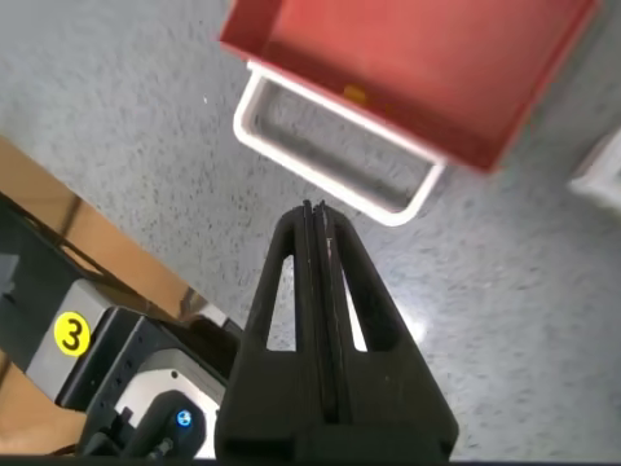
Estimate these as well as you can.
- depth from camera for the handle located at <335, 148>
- The distance between the lens and the handle located at <335, 148> is 0.327 metres.
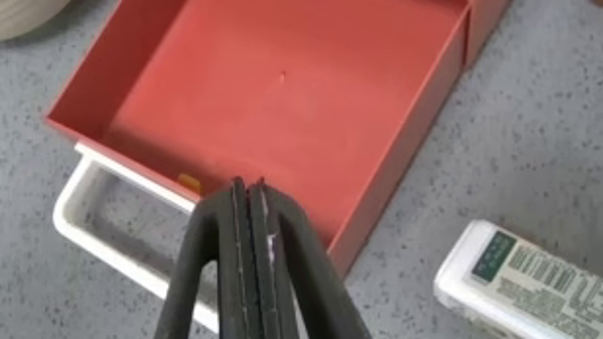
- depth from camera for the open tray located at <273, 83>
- The distance between the lens and the open tray located at <273, 83> is 0.419 metres.
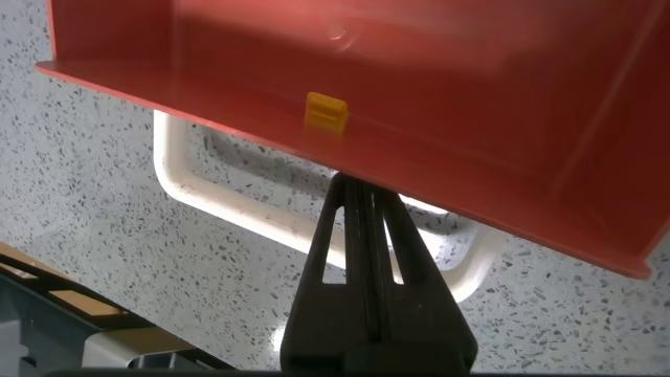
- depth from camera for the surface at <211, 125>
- The distance between the lens and the surface at <211, 125> is 0.102 metres.
